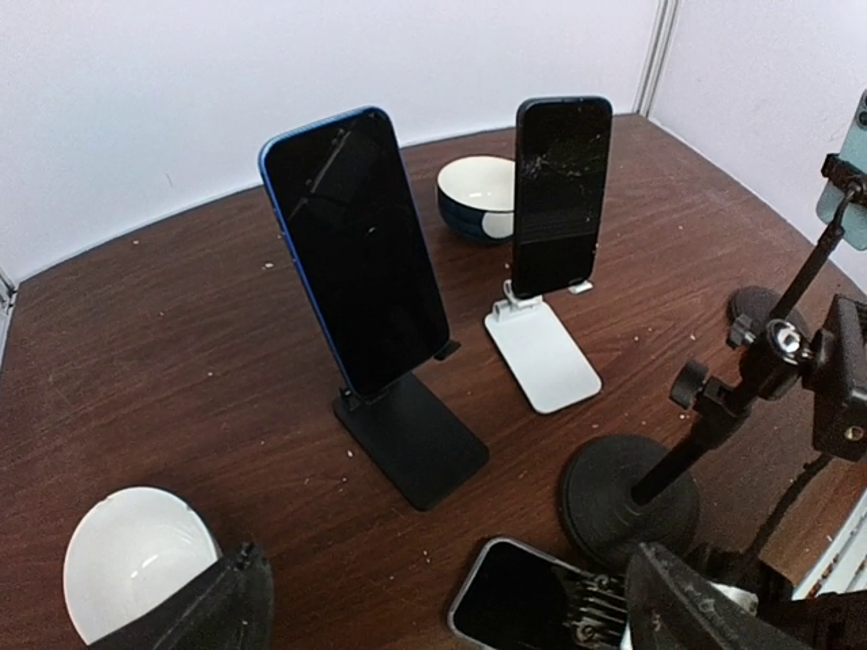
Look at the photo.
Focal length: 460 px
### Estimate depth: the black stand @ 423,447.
33.1 cm

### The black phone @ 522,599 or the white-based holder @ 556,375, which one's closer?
The black phone

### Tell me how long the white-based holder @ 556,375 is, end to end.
11.0 cm

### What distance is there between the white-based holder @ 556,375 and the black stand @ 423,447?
12.8 cm

